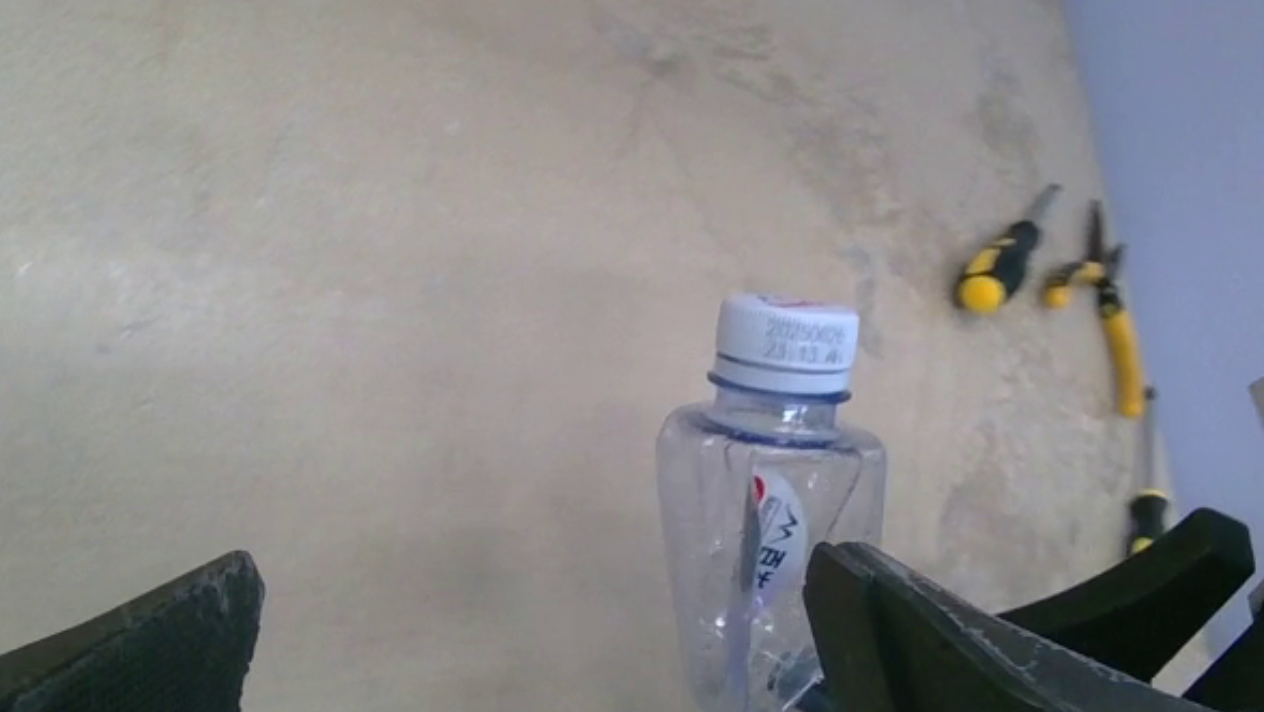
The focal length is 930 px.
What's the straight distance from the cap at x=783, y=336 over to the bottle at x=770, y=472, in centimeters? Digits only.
3.0
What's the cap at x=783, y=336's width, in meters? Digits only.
0.021
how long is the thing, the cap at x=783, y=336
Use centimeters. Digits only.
3.2
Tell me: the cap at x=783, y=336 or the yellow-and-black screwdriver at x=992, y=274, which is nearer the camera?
cap
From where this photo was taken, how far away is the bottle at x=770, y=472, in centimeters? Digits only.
20.6
